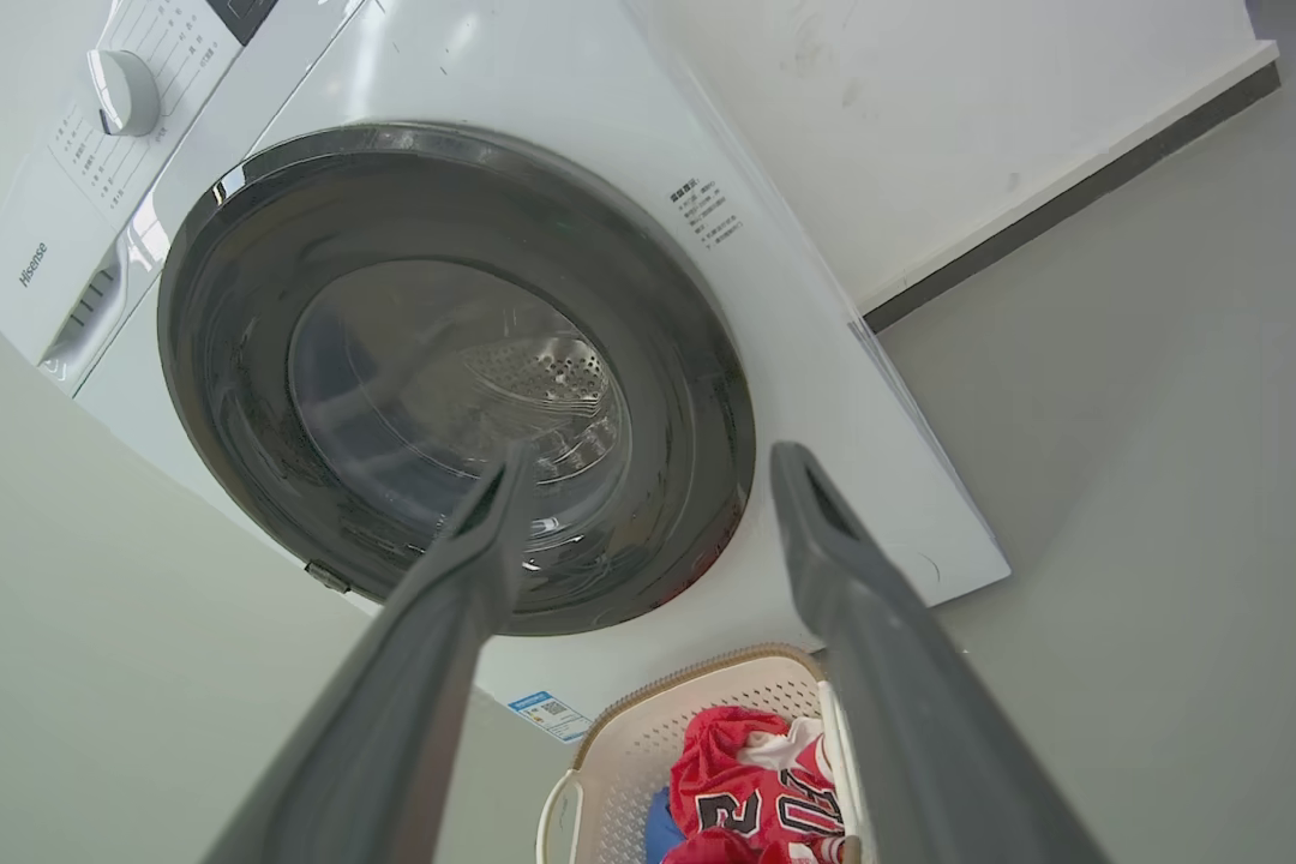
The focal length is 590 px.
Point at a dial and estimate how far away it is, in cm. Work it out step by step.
Location: (126, 89)
Edges: (116, 51), (137, 136)
Size in pixels = sqrt((137 - 116)^2 + (136 - 51)^2) = 88 px
Physical size ≈ 5.3 cm
Depth = focal length * physical size / size in pixels = 590 * 5.3 / 88 = 35.5 cm
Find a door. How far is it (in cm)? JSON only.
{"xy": [456, 384], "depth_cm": 54.3}
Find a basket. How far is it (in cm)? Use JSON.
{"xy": [648, 733], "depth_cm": 64.2}
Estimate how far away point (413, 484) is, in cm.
60.8
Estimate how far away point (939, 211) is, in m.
0.946
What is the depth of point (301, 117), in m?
0.385
